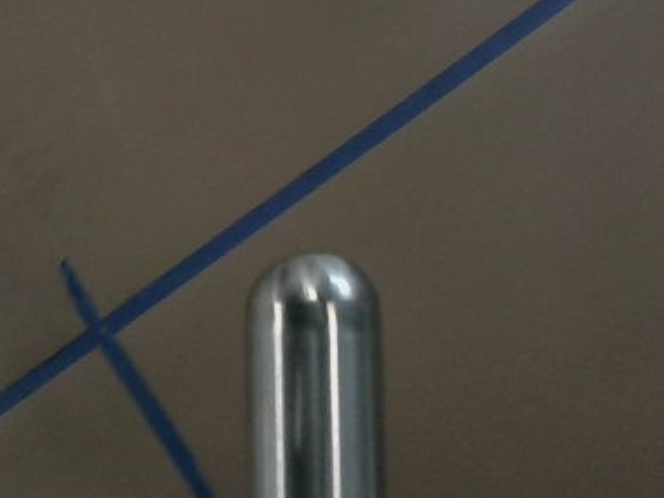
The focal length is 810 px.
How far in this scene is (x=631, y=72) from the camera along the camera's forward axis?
352 millimetres

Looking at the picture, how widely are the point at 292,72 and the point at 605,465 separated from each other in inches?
8.39

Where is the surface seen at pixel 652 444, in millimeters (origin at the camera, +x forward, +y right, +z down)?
(345, 129, 79)

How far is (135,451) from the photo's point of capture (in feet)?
1.214

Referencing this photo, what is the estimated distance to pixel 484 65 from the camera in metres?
0.359

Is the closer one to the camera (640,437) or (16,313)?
(640,437)

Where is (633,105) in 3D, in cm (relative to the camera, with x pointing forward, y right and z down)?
(35.1, 12.6, -6.1)

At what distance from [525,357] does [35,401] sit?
0.223 metres

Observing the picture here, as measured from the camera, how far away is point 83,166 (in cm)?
37.9

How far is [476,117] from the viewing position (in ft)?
1.176

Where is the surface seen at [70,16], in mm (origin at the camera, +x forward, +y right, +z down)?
(384, -128, -114)

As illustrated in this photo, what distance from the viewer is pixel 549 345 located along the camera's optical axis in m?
0.351

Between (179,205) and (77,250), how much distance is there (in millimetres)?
54

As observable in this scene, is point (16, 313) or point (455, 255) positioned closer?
point (455, 255)

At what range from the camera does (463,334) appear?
35.5 cm

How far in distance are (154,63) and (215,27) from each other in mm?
34

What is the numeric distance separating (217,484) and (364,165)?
156mm

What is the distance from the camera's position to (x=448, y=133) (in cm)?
36.0

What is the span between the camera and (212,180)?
0.371 metres

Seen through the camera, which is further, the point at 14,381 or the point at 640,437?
the point at 14,381

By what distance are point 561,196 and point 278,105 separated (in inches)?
5.10
